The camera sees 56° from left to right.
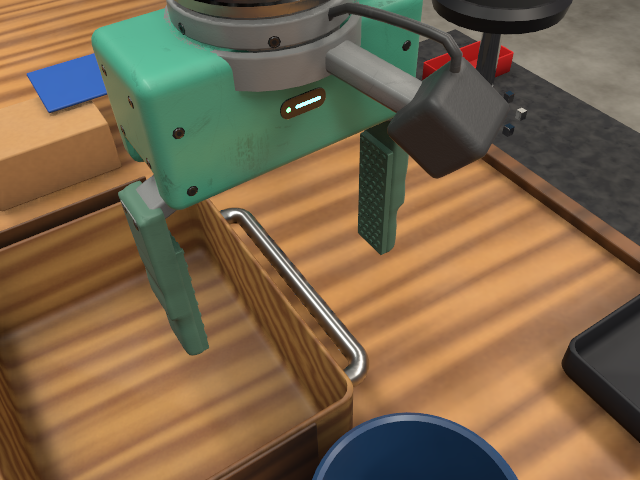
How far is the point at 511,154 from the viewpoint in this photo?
7.206 ft

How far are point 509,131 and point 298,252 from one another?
1.50 meters

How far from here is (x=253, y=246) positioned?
49.0 cm

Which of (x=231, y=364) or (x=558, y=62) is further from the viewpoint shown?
(x=558, y=62)

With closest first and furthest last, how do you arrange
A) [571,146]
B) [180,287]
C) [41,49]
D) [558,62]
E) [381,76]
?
[381,76] → [180,287] → [41,49] → [571,146] → [558,62]

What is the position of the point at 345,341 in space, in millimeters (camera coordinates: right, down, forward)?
(15, 59, 352)

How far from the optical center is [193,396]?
383 mm

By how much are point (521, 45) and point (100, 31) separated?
289.6 cm

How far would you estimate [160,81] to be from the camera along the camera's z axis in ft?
0.60

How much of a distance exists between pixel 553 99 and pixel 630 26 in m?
0.84

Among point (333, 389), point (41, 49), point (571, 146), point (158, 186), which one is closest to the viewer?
point (158, 186)

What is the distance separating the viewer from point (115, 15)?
0.79 meters

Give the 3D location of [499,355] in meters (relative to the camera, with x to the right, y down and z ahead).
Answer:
(0.121, 0.078, 0.410)

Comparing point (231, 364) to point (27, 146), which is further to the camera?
point (27, 146)

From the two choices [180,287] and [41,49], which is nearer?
[180,287]

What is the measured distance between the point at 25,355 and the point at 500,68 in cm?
246.8

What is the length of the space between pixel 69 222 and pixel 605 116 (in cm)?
236.8

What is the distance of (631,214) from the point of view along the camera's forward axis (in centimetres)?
196.0

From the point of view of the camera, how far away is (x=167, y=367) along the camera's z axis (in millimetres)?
399

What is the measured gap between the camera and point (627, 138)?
7.355 ft

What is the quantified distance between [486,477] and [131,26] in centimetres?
23.3

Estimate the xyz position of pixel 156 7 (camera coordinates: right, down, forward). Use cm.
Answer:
(-21.6, -30.8, 80.5)

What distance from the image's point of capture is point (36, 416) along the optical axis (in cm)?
37.7
